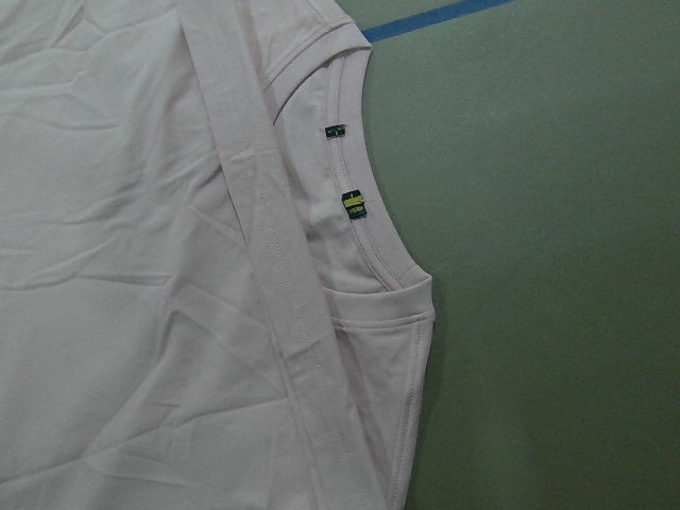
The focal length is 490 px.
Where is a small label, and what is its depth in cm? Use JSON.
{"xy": [353, 201], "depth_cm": 30.1}
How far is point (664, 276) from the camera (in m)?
0.269
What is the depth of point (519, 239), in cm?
28.5
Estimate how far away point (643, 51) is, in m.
0.287
